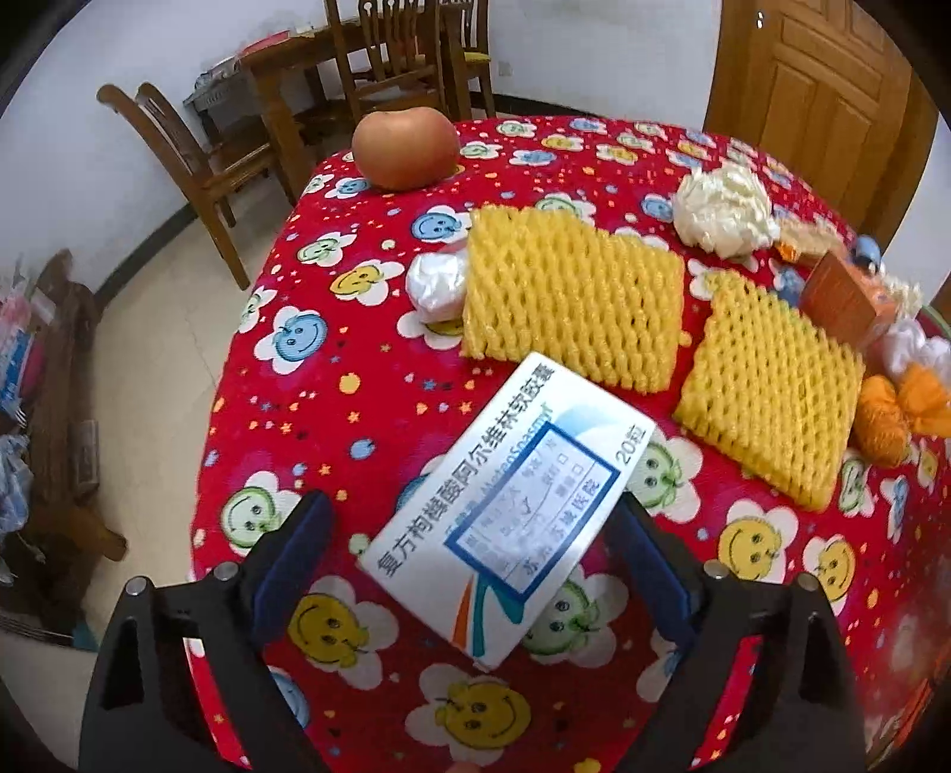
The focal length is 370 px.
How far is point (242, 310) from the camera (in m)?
1.043
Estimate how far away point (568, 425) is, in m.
0.107
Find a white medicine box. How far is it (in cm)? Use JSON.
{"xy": [506, 505], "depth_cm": 9.7}
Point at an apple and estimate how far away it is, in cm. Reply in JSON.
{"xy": [404, 149], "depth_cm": 19.8}
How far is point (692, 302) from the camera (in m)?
0.154
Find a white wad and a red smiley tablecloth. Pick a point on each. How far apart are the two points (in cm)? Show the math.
White wad: pixel (436, 285), depth ≈ 13.0 cm
Red smiley tablecloth: pixel (333, 380), depth ≈ 14.7 cm
Offset across the image ≈ 5.7 cm
Depth offset = 14.7 - 13.0 = 1.7 cm
Straight-line distance = √(offset across the image² + depth offset²) = √(5.7² + 1.7²) = 5.9 cm
